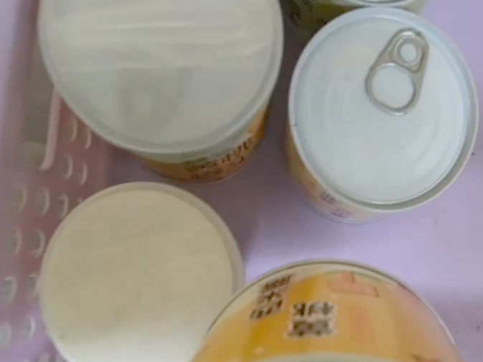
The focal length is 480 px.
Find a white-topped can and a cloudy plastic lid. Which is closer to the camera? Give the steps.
White-topped can: pixel (383, 93), depth ≈ 18.6 cm
Cloudy plastic lid: pixel (159, 12), depth ≈ 15.1 cm
Compare the depths: 15.1 < 18.6
Closer to the camera: cloudy plastic lid
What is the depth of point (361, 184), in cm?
18.4
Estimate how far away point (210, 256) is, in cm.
16.2
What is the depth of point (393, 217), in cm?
24.7
